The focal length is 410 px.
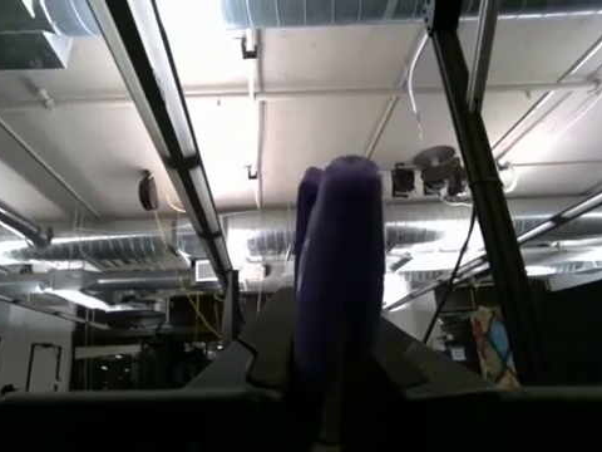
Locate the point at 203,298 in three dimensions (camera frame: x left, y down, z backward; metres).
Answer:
(1.285, 0.949, -5.240)

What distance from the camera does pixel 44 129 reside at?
2952mm

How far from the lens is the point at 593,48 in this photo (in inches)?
110.27

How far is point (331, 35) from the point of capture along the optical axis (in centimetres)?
249.6

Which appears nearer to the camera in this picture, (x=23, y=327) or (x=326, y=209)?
(x=326, y=209)

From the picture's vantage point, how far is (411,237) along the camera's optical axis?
4267 millimetres

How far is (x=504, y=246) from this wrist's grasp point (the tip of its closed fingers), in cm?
57.9

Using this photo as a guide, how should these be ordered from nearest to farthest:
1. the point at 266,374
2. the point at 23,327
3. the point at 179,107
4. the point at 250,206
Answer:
the point at 266,374, the point at 179,107, the point at 250,206, the point at 23,327

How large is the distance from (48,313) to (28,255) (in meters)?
1.123

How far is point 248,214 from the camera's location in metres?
4.296

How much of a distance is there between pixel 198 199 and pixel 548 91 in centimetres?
267.7

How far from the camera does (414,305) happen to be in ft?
17.325

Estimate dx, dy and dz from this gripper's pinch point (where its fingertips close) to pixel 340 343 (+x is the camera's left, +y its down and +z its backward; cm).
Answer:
(-0.5, 0.0, 4.0)

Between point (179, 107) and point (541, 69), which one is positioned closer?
point (179, 107)

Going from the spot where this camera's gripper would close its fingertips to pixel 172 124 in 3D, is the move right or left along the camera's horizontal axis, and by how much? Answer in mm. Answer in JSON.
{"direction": "left", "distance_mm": 593}

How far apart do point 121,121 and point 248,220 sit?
1.690 m

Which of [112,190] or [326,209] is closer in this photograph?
[326,209]

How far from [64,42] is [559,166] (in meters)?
4.234

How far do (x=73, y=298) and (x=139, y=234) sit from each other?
5.635ft

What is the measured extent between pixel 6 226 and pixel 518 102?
15.461ft

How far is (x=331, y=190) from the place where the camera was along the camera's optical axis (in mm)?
66

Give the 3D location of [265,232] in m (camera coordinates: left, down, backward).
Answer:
(0.383, 0.074, -4.238)

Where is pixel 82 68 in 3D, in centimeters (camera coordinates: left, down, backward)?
(140.3, -100.9, -248.6)

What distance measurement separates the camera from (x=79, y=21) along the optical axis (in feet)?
5.550

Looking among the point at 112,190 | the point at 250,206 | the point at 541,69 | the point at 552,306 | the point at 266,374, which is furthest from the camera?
the point at 250,206

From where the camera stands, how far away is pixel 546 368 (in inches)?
21.12

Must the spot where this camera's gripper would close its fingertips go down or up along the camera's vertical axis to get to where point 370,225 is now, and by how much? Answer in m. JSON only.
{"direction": "up", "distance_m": 0.020}
